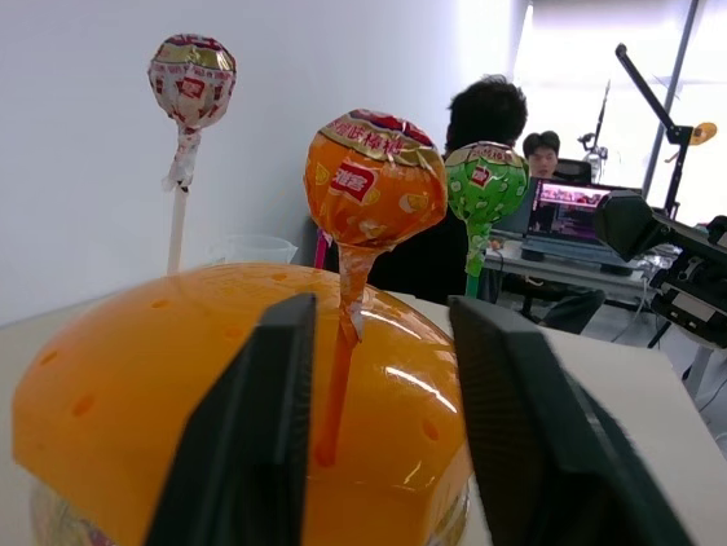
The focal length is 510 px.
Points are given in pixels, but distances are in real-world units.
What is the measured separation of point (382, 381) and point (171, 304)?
6.4 centimetres

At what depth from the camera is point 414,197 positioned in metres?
0.099

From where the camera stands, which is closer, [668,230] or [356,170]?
[356,170]

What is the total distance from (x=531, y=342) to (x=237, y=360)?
0.046 meters

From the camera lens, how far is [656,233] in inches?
10.03

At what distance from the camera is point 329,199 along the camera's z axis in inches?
3.96

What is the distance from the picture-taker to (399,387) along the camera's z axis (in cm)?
13.5

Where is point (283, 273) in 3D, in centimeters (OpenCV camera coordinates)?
(-2.9, 0.0, 18.5)

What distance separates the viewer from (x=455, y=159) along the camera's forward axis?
175 millimetres

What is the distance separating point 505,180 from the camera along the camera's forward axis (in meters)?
0.170

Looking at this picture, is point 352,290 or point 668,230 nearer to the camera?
point 352,290

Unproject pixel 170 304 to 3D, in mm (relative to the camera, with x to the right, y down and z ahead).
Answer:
(-56, 9, 145)

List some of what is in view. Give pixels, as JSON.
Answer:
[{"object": "person", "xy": [490, 110]}]

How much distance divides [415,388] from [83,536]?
0.310 feet

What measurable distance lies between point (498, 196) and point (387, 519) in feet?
0.349

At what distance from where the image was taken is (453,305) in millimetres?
120

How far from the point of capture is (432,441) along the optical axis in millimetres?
128
